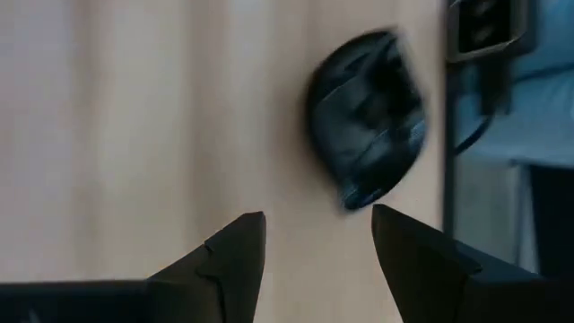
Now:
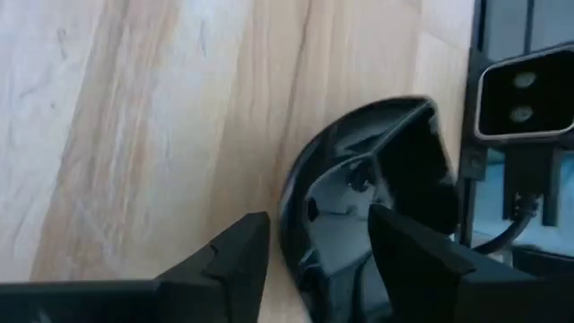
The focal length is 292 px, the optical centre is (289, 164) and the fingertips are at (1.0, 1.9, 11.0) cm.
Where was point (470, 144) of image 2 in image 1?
[449, 64]
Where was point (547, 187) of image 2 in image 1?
[505, 86]
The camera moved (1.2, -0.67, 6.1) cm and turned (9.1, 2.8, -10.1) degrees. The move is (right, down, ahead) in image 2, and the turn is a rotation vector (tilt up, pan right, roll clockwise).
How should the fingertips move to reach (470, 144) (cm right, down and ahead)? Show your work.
Match in image 1: (449, 64)
Lens distortion: small
Corrected for the turn = (449, 64) rotated by (-9.1, -2.8, 10.1) degrees = (436, 141)
Shift in x = 436 - 470 = -34 px
Pixels from centre = 436 - 289 = 147 px
Depth = (focal length * move right - pixels from centre * move ahead) / shift = (292 * 1.2 - 147 * 6.1) / (-34) = (350.4 - 896.7) / (-34) = -546.3 / (-34) = 16.1 cm
Right of the camera = (x - centre x) * depth / focal length = (470 - 289) * 16.1 / 292 = 10.0 cm
Down from the camera = (y - centre y) * depth / focal length = (144 - 164) * 16.1 / 292 = -1.1 cm
From the fingertips = (right, down, depth) - fingertips = (10.0, -1.1, 16.1) - (1.0, 1.9, 11.0) = (9.0, -3.0, 5.1) cm
Is that point where the fingertips would close? no
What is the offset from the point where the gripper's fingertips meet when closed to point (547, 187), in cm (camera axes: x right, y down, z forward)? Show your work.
Match in image 1: (505, 86)
Lens distortion: small
Corrected for the turn = (505, 86) rotated by (-9.1, -2.8, 10.1) degrees = (486, 171)
Shift in x = 486 - 547 = -61 px
Pixels from centre = 486 - 289 = 197 px
Depth = (focal length * move right - pixels from centre * move ahead) / shift = (292 * 1.2 - 197 * 6.1) / (-61) = (350.4 - 1201.7) / (-61) = -851.3 / (-61) = 14.0 cm
Right of the camera ≈ 12.6 cm
Down from the camera ≈ 1.1 cm
From the fingertips = (right, down, depth) - fingertips = (12.6, 1.1, 14.0) - (1.0, 1.9, 11.0) = (11.6, -0.8, 3.0) cm
Is that point where the fingertips would close? no
